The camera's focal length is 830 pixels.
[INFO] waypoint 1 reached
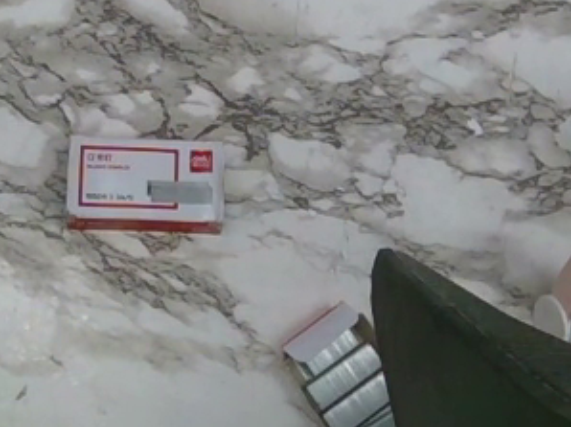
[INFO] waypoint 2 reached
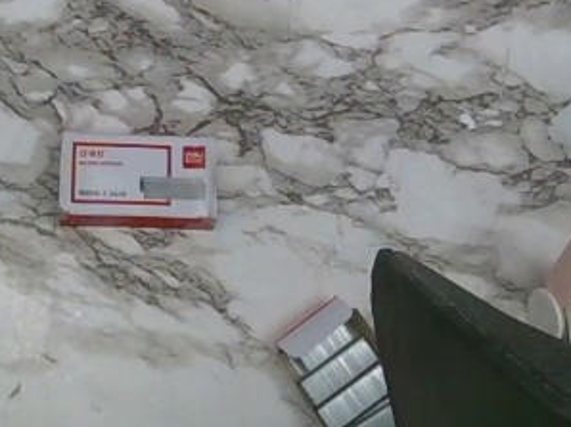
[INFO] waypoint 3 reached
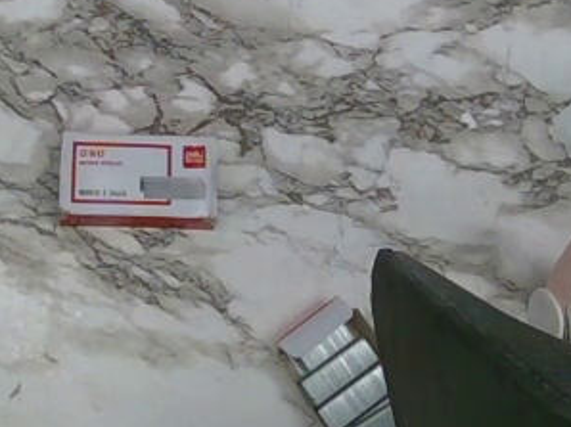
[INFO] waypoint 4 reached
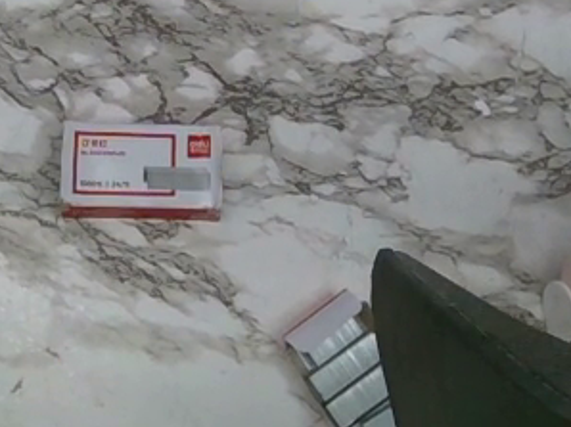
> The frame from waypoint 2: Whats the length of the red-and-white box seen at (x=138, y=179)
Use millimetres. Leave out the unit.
66
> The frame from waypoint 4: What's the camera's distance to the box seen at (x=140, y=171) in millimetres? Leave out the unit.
348
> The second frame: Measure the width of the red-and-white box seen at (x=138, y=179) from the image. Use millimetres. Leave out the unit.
39
